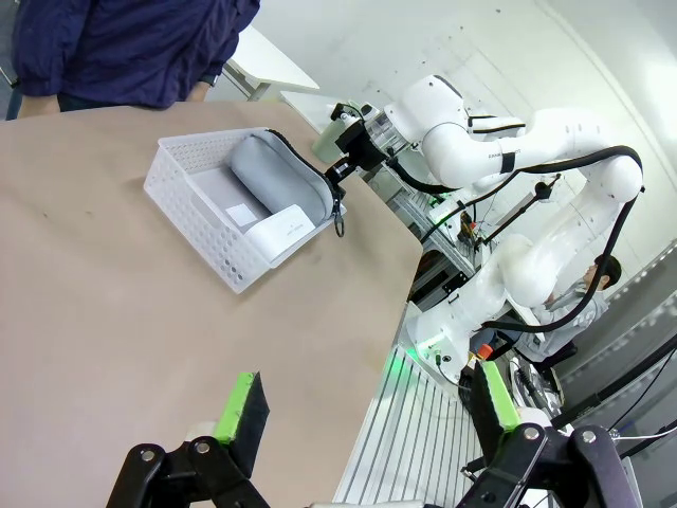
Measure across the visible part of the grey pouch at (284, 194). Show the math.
Physical size ≈ 9.9 cm
Opposite edges: (269, 210), (312, 167)
Size in pixels = √((312 - 269)² + (210 - 167)²) = 61 px
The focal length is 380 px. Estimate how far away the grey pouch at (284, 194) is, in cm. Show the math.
Distance = focal length · physical size / size in pixels = 380 · 9.9 / 61 = 61.7 cm
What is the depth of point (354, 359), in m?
0.551
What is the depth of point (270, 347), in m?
0.452
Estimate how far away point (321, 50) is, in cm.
281.7
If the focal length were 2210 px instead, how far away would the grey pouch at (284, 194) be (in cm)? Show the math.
Distance = focal length · physical size / size in pixels = 2210 · 9.9 / 61 = 358.7 cm
